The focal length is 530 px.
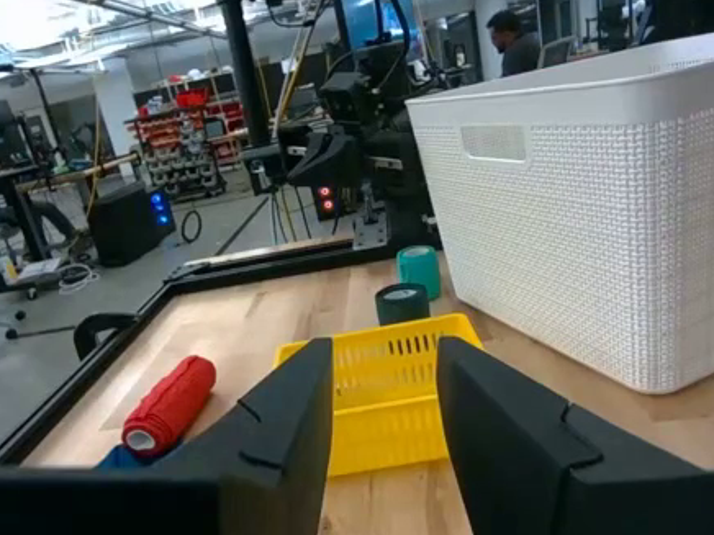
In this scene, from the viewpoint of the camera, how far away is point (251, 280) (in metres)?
0.82

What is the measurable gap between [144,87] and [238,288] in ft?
16.03

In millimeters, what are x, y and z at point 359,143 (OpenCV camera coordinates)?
(2, -137, 585)

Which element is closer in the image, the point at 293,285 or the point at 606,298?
the point at 606,298

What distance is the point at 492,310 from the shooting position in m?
0.50

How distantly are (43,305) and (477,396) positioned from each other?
431.7cm

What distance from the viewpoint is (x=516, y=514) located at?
0.235 feet

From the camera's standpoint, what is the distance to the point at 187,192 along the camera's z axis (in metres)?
5.07

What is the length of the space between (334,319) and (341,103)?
246mm

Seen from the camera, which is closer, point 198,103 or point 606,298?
point 606,298

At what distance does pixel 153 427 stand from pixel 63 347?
292.9 cm

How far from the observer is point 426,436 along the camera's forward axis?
13.35 inches

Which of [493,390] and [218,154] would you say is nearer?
[493,390]

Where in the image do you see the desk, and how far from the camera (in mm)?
[300,298], 713 mm

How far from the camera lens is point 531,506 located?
68 millimetres

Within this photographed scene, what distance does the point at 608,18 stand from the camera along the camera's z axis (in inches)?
165.48

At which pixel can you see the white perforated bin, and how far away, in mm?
(629, 193), 307 mm

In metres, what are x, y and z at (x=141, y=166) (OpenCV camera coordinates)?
(-2.008, -0.943, 4.843)

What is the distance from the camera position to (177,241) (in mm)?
4728
